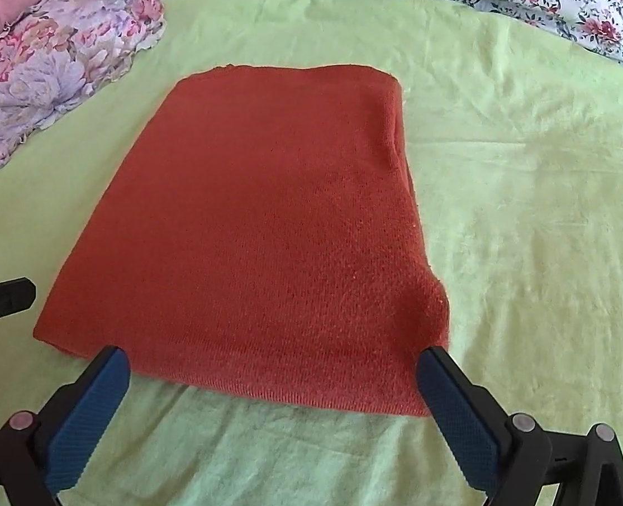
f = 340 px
Prompt: Find the distance between point <404, 437> and the camera. [mm] A rough figure will do. Answer in a sentence.
Response: From where the picture was taken, point <404, 437> is about 154 millimeters away.

Prompt: At what distance from the camera does point <169, 147> appear in mm? A rough figure will do. Answer in a sentence.
Response: As far as I can tell, point <169, 147> is 237 millimeters from the camera.

Prompt: So how far away from us is point <120, 56> in this picture in mm? A rough figure will do. Tell me briefly.
Response: Along the camera's viewing axis, point <120, 56> is 446 millimeters out.

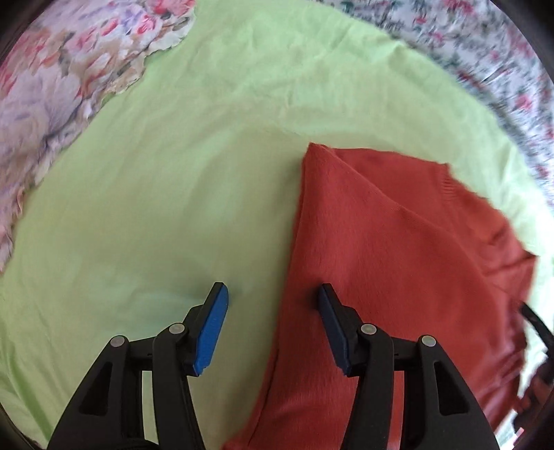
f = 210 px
Prompt: Find the distance between point <430, 252> and the camera. [mm] A rough figure will do. Answer in a sentence.
Response: From where the picture was taken, point <430, 252> is about 127 millimeters away.

Prompt: At what distance from the camera does point <149, 186> appear in mm? A rough figure will do. Answer in a sentence.
Response: As far as I can tell, point <149, 186> is 140 millimeters from the camera.

Prompt: So how far away from us is point <209, 334> in this picture in mm? A rough figure will do. Tell me briefly.
Response: Along the camera's viewing axis, point <209, 334> is 80 millimeters out.

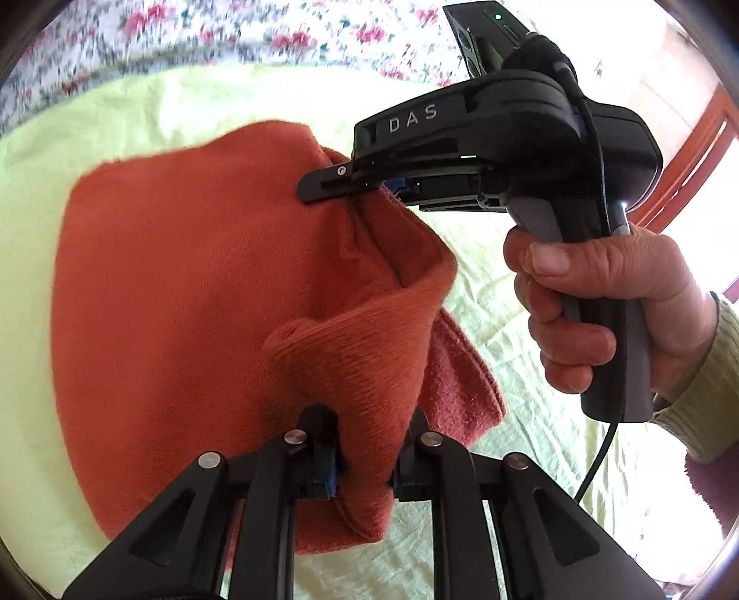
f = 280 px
Prompt: Find the distance between point <421, 131> and the camera. [mm] A rough figure will do. Answer in a sentence.
Response: From where the picture was taken, point <421, 131> is about 80 millimeters away.

Prompt: At what distance from the camera does point <334, 519> appear in mm? A rough figure will do. Answer in a sentence.
Response: As far as I can tell, point <334, 519> is 95 millimeters from the camera.

Prompt: So how far away from us is point <310, 154> in this picture in mm? A rough figure will do. Tell me briefly.
Response: Along the camera's viewing axis, point <310, 154> is 162 millimeters out.

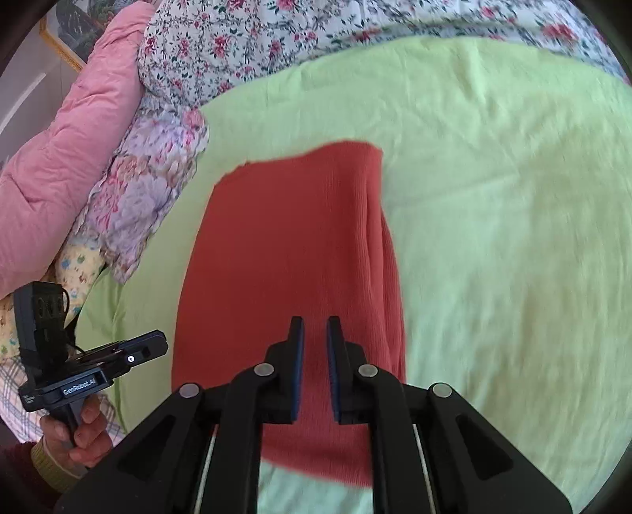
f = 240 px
Prompt: Find the distance between point <416, 345> and the camera. [mm] A rough figure will do. Answer in a sentence.
Response: From where the picture was taken, point <416, 345> is about 153 millimeters away.

Prompt: At what distance from the camera does point <158, 105> appear in mm? A rough figure will do. Answer in a sentence.
Response: As far as I can tell, point <158, 105> is 442 millimeters from the camera.

Prompt: So how far away from us is point <269, 93> in this picture in mm? A rough figure will do. Tell me briefly.
Response: Along the camera's viewing axis, point <269, 93> is 330 millimeters out.

